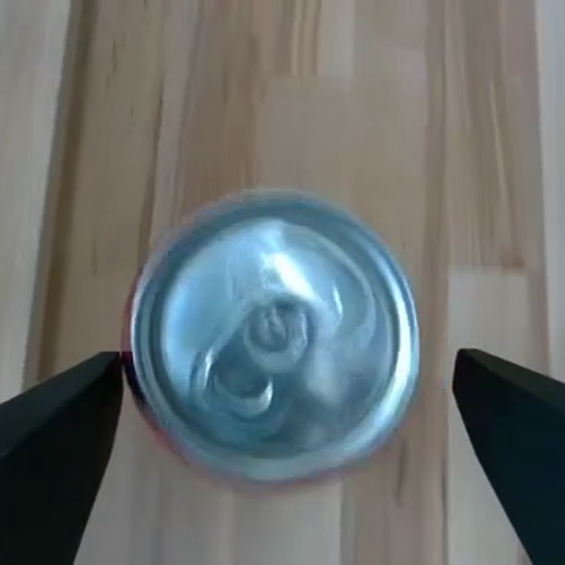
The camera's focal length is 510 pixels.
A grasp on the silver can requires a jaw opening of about 6 centimetres.
